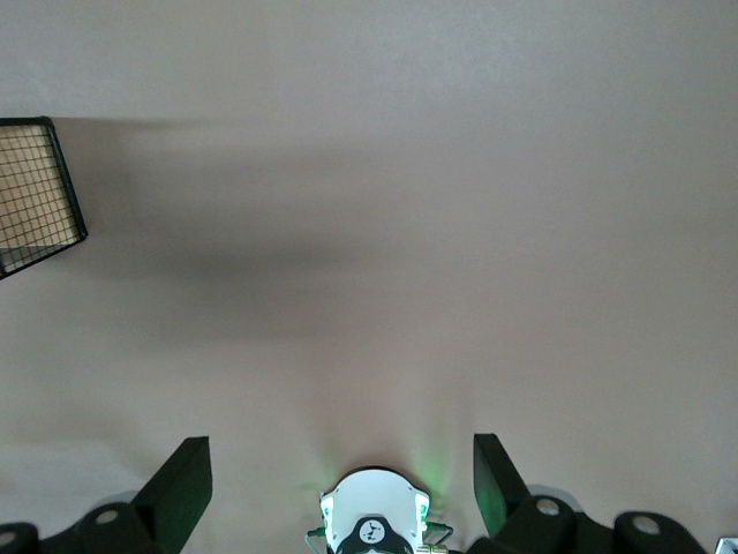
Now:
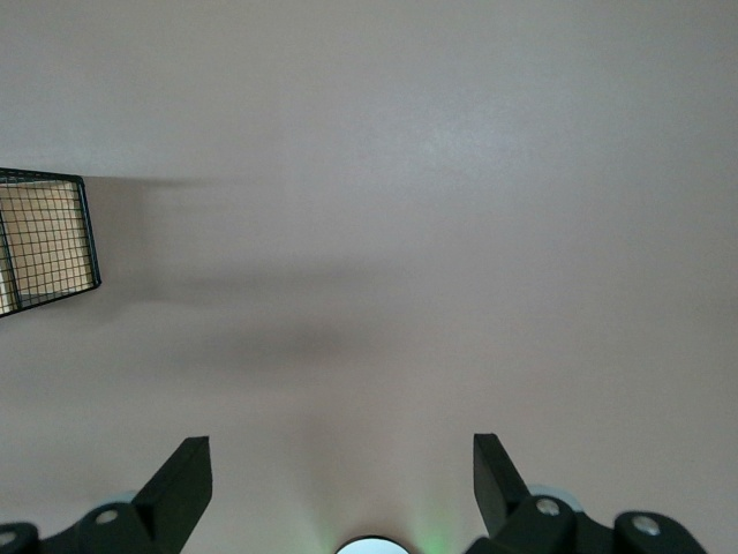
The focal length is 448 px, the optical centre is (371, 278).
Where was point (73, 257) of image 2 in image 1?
[53, 211]
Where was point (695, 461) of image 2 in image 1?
[681, 398]
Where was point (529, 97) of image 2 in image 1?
[553, 24]
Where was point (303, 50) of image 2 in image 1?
out of view
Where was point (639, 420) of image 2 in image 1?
[633, 363]
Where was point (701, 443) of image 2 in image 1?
[689, 383]
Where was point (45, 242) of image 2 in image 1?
[20, 199]
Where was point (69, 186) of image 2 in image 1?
[37, 130]
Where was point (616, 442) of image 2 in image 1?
[608, 382]
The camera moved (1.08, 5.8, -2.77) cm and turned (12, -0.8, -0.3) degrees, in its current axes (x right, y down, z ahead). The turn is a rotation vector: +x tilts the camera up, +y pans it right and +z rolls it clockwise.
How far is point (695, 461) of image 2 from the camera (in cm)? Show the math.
Match in image 1: (681, 398)
Lens distortion: small
Corrected for the turn = (681, 398) rotated by (-12, 0.8, 0.3) degrees = (716, 510)
Disparity in y = 510 - 461 = 49 px
Pixels from centre = 510 - 278 = 232 px
Depth = (focal length · move down - pixels from centre · move ahead) / disparity = (448 · 5.8 - 232 · (-2.77)) / 49 = (2598.4 - (-642.64)) / 49 = 3241.04 / 49 = 66.1 cm
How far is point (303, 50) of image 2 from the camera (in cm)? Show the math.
Match in image 1: out of view, so can't triangulate
Depth ≈ 58.0 cm
